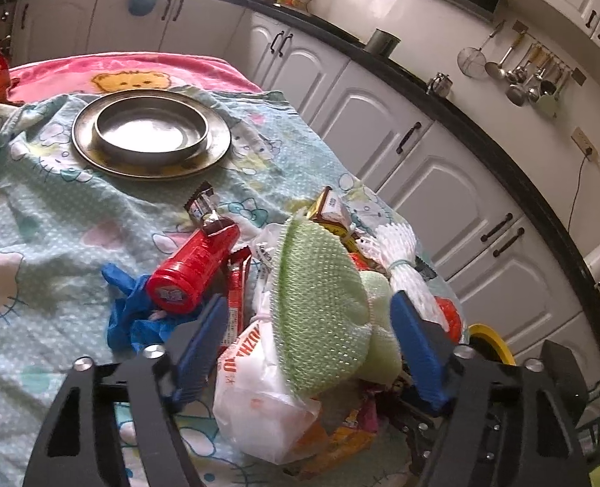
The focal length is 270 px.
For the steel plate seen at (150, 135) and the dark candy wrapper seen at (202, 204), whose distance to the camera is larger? the steel plate
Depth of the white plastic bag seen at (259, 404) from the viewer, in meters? 0.104 m
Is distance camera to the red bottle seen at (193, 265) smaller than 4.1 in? no
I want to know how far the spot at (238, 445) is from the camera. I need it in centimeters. 10.6 cm
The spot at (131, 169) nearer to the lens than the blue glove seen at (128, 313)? no
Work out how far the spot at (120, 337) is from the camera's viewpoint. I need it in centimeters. 12.7 cm
